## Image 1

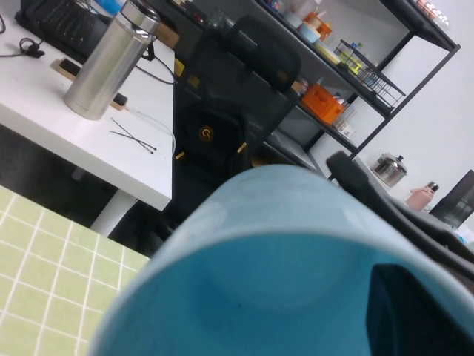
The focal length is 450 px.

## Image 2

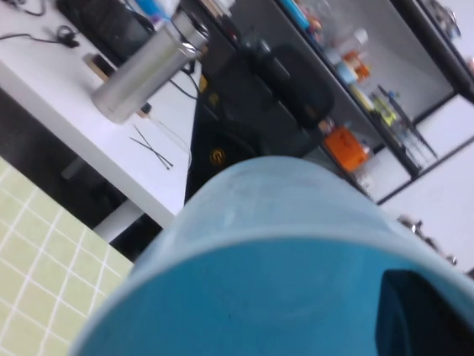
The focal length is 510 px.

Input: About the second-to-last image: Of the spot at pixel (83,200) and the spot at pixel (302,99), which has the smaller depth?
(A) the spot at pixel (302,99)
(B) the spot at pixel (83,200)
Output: (B)
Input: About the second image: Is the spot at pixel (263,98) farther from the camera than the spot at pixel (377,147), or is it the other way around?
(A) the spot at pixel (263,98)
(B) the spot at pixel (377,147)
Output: (B)
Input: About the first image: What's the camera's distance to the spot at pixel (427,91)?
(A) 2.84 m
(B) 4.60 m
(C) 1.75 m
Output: (A)
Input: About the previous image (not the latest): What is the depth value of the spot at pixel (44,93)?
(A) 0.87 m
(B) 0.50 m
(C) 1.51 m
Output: (A)
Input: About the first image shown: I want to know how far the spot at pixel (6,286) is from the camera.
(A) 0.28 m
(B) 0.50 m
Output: (B)
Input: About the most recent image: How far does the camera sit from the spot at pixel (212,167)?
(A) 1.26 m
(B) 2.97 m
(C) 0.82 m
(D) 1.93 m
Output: (D)
